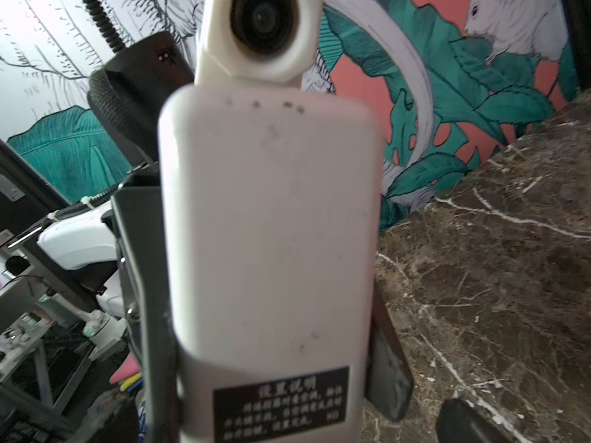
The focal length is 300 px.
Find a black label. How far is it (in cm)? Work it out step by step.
Pixel: (281, 407)
Endpoints: (214, 420), (347, 396)
Size in the image = sqrt((347 - 214)**2 + (420 - 396)**2) = 135 px
Physical size ~ 3.7 cm
Depth = focal length * physical size / size in the image = 300 * 3.7 / 135 = 8.2 cm
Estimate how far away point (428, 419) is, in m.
0.341
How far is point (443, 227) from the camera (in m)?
0.545
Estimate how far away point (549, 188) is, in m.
0.460
